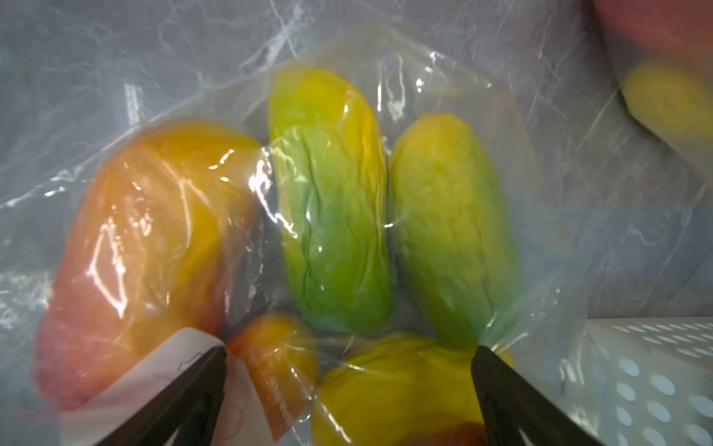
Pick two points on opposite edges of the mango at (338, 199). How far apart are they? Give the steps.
Physical size ≈ 4.8 cm
Edges: (278, 202), (384, 197)
Apparent size = √((384 - 278)² + (202 - 197)²) = 106 px
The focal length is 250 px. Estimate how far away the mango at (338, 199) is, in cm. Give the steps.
Depth = focal length × physical size / apparent size = 250 × 4.8 / 106 = 11.3 cm
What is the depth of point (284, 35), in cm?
13.6
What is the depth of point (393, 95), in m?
0.151
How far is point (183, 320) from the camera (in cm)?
9.8
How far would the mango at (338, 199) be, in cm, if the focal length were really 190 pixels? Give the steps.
Depth = focal length × physical size / apparent size = 190 × 4.8 / 106 = 8.6 cm
